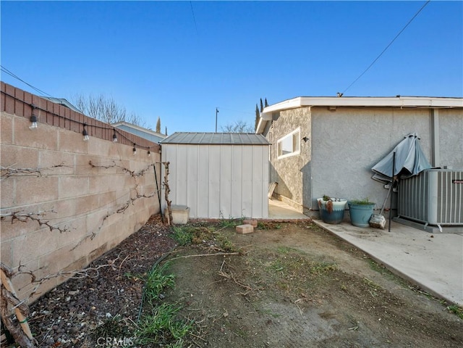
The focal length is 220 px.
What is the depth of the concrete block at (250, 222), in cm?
533.6
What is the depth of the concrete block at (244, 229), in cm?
483.6
